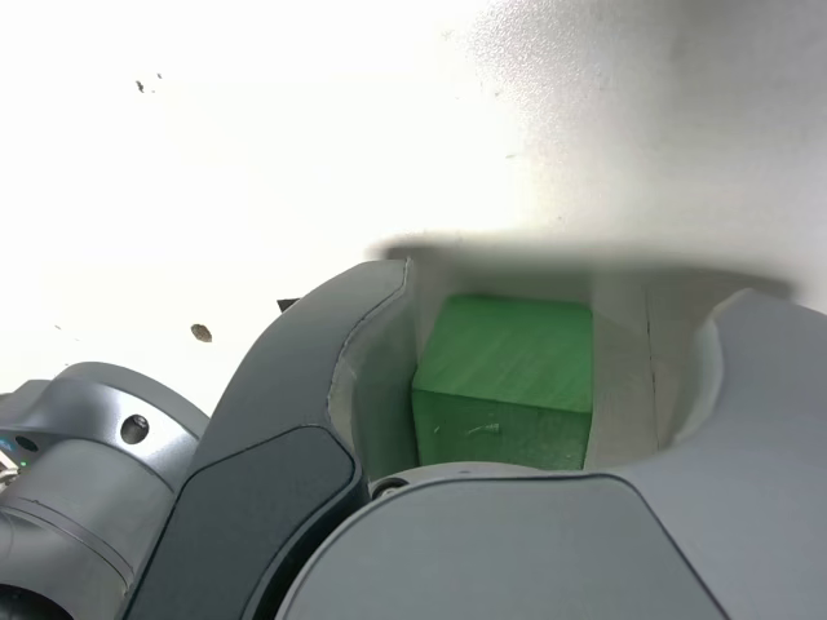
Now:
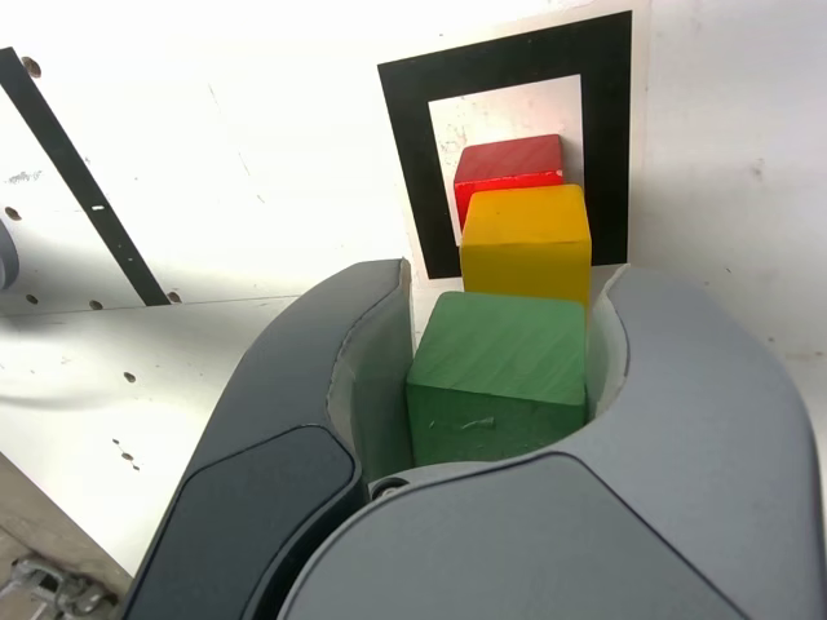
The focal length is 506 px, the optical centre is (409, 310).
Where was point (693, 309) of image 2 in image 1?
moved
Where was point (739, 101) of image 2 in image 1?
out of view
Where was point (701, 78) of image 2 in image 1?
out of view
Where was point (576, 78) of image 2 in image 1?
out of view
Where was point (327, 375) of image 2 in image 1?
on the gripper
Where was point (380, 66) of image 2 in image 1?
out of view
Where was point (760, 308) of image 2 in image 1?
out of view
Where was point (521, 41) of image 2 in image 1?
out of view
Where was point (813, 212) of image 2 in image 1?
out of view
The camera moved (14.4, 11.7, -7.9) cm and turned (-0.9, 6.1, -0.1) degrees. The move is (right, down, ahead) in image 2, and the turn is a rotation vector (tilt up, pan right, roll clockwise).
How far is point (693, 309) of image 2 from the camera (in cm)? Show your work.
Match in image 1: it moved, so can't triangulate
Estimated depth ~ 8.3 cm
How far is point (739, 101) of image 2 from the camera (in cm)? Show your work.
Match in image 1: out of view, so can't triangulate
Estimated depth ~ 18.9 cm
